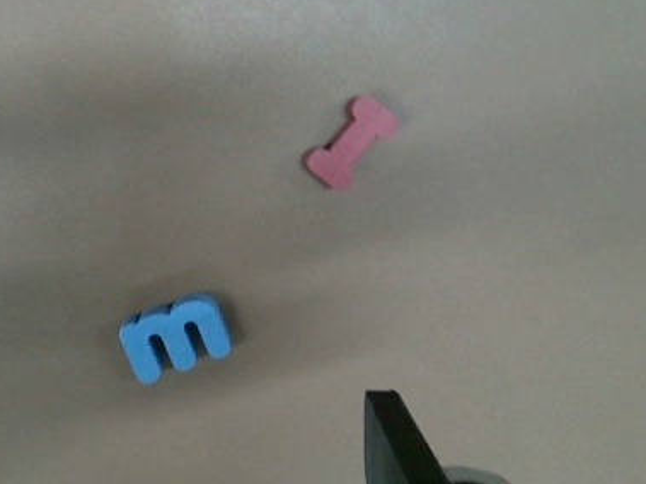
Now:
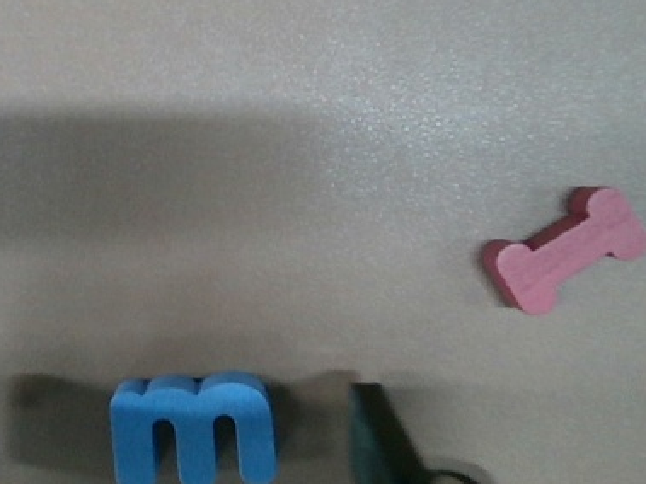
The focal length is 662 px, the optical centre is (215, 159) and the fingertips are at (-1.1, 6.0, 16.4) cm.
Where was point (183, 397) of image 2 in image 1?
[161, 318]
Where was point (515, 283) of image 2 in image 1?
[325, 174]
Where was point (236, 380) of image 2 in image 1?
[191, 299]
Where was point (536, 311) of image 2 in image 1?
[343, 187]
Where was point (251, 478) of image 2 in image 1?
[216, 353]
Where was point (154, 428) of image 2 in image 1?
[149, 341]
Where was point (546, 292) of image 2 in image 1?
[345, 173]
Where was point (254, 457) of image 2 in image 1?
[215, 342]
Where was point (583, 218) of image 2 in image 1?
[353, 121]
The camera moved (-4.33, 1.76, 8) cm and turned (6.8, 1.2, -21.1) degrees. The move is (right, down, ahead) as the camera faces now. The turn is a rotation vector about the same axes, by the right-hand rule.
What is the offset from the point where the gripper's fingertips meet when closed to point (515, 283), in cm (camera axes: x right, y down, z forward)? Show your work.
In image 1: (325, 174)
Lens distortion: small
Corrected for the turn = (325, 174) rotated by (-6.8, -1.2, 21.1) degrees = (285, 288)
Disparity in x = 285 − 515 = -230 px
Pixels from centre = 285 − 215 = 70 px
Depth = (focal length × move right − pixels from centre × move ahead) ÷ disparity = (662 × (-4.33) − 70 × 8) ÷ (-230) = (-2866.46 − 560) ÷ (-230) = -3426.46 ÷ (-230) = 14.9 cm
Right of the camera = (x − centre x) × depth ÷ focal length = (515 − 215) × 14.9 ÷ 662 = 6.8 cm
Down from the camera = (y − centre y) × depth ÷ focal length = (283 − 159) × 14.9 ÷ 662 = 2.8 cm
Offset = (right, down, depth) − fingertips = (6.8, 2.8, 14.9) − (-1.1, 6.0, 16.4) = (7.9, -3.2, -1.5) cm
Between the fingers? no
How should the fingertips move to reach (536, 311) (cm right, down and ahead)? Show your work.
In image 1: (343, 187)
Lens distortion: small
Corrected for the turn = (343, 187) rotated by (-6.8, -1.2, 21.1) degrees = (298, 307)
Disparity in x = 298 − 536 = -238 px
Pixels from centre = 298 − 215 = 83 px
Depth = (focal length × move right − pixels from centre × move ahead) ÷ disparity = (662 × (-4.33) − 83 × 8) ÷ (-238) = (-2866.46 − 664) ÷ (-238) = -3530.46 ÷ (-238) = 14.8 cm
Right of the camera = (x − centre x) × depth ÷ focal length = (536 − 215) × 14.8 ÷ 662 = 7.2 cm
Down from the camera = (y − centre y) × depth ÷ focal length = (311 − 159) × 14.8 ÷ 662 = 3.4 cm
Offset = (right, down, depth) − fingertips = (7.2, 3.4, 14.8) − (-1.1, 6.0, 16.4) = (8.3, -2.6, -1.6) cm
Between the fingers? no
